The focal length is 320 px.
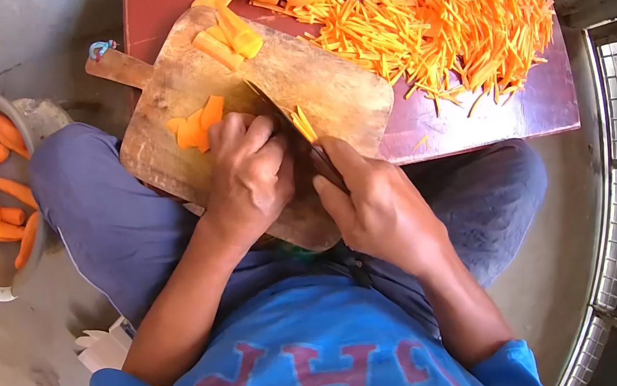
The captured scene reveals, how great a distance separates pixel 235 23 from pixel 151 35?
0.399 feet

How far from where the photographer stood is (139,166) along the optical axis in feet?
1.116

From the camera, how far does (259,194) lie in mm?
300

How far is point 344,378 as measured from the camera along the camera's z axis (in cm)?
24.5

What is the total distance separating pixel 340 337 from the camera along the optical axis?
297 mm

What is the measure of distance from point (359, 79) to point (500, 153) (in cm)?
26.0

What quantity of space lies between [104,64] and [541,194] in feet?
2.190

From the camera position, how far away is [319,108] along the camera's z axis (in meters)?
0.375

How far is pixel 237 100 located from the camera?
358 millimetres

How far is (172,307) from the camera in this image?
0.309 meters

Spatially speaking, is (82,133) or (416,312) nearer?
(82,133)

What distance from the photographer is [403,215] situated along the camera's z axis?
0.263 m

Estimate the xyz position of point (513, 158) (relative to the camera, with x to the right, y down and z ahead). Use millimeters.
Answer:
(321, -46, 419)

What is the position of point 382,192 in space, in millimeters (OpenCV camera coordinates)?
(62, 0, 259)

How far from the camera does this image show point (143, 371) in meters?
0.288

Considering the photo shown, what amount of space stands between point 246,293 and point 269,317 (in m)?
0.076

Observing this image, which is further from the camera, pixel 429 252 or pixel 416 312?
pixel 416 312

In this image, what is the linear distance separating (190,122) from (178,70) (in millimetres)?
68

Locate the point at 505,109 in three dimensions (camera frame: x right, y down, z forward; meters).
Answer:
(0.348, -0.135, 0.465)

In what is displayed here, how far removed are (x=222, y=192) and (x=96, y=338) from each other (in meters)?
0.938
